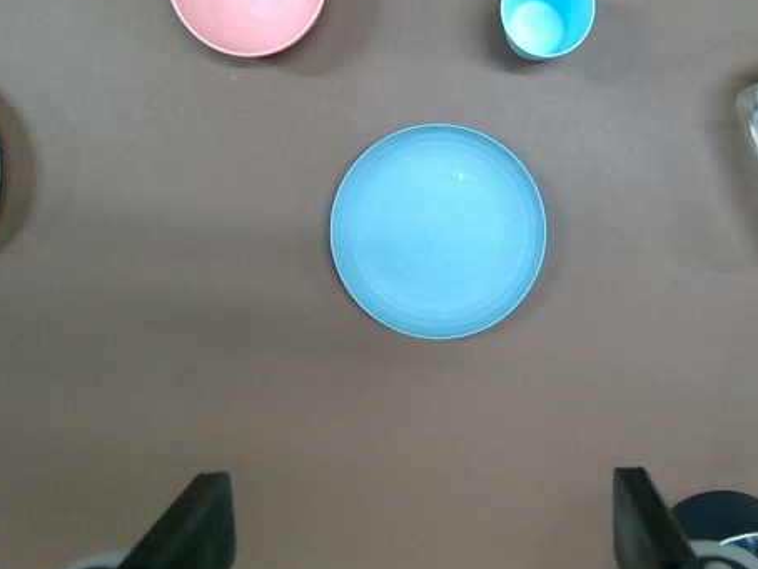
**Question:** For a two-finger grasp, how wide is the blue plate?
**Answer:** ~20 cm

